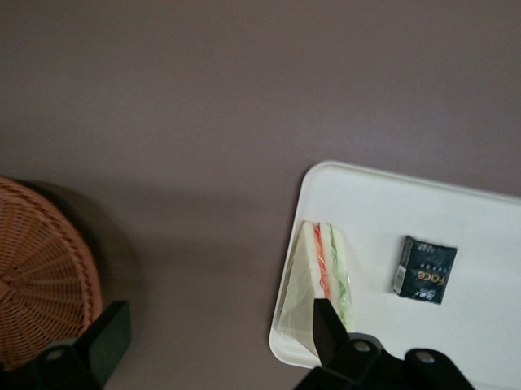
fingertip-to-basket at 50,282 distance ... 34.9 centimeters
